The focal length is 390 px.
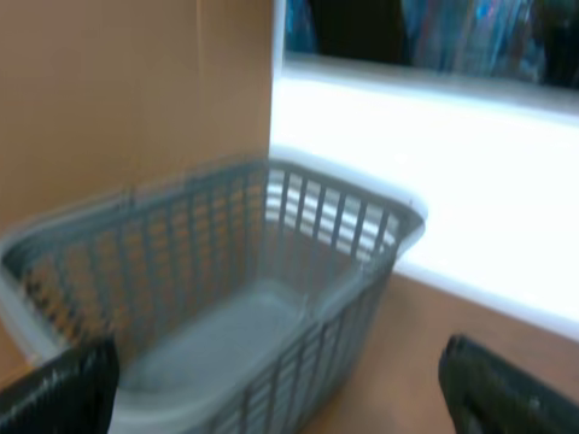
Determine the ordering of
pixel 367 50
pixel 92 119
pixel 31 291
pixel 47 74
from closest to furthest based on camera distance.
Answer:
1. pixel 31 291
2. pixel 47 74
3. pixel 92 119
4. pixel 367 50

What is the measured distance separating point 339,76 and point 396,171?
22.4 cm

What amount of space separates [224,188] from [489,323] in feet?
1.646

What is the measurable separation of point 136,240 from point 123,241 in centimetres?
1.9

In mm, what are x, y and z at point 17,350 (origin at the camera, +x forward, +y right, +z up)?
(536, -385, -189)

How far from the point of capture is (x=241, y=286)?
69.3cm

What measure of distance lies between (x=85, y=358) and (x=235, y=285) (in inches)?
23.99

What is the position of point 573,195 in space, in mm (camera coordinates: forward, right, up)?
(667, 476, 35)

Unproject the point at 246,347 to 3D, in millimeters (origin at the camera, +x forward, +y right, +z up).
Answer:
(596, -66, -200)

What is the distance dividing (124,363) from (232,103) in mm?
494

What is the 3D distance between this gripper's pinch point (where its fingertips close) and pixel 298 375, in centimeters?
30.5

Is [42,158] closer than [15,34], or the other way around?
[15,34]

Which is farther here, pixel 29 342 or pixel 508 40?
pixel 508 40

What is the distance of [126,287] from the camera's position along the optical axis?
1.613 ft

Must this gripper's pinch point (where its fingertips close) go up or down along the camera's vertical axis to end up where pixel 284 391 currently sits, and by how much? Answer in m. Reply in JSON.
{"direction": "down", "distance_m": 0.132}

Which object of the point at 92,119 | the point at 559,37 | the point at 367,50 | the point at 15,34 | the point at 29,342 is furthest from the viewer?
the point at 367,50

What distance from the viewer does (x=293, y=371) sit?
360 millimetres

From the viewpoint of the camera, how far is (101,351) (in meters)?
0.087

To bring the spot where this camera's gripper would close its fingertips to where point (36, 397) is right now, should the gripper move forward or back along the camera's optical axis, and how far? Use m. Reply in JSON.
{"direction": "back", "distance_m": 0.031}

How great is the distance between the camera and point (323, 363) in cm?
43.0

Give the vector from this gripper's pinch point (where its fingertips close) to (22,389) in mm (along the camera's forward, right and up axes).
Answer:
(-31, -41, 4)

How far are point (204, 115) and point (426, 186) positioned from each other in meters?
0.451

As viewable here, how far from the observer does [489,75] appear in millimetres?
693

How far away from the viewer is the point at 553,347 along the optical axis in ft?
2.107

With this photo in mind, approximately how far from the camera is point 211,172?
55.9cm

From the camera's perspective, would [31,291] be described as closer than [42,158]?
Yes

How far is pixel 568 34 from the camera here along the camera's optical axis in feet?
2.035
